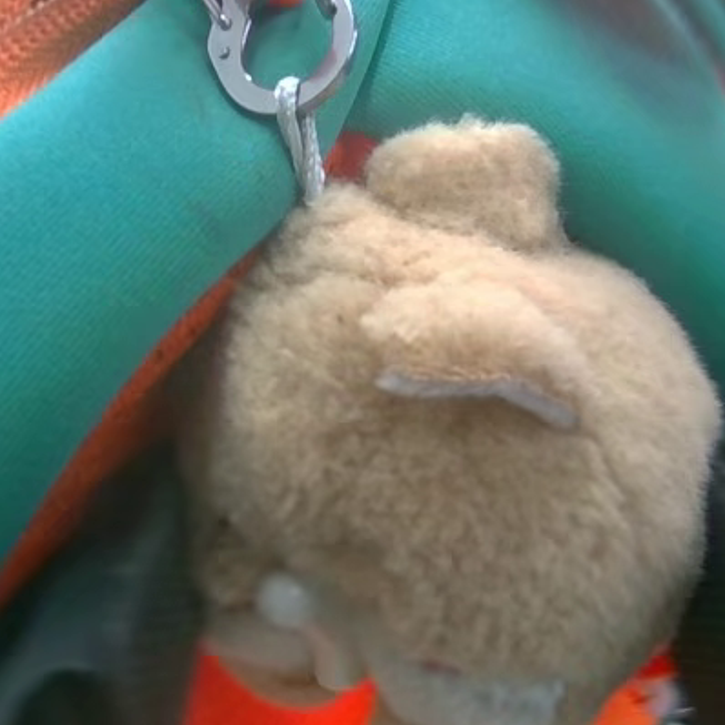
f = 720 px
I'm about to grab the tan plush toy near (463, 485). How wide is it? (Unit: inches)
about 2.5 inches
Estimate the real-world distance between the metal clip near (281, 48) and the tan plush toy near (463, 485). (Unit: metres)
about 0.048 metres
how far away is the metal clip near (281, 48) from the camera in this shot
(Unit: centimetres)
about 7.4 centimetres
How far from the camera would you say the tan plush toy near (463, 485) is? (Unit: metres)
about 0.064 metres
